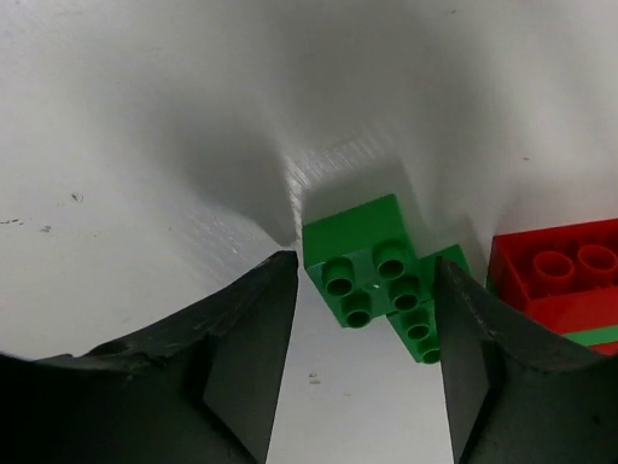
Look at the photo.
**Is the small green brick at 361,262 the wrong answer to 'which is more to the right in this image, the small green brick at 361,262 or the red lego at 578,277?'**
Yes.

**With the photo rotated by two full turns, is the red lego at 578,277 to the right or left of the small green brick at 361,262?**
Right.

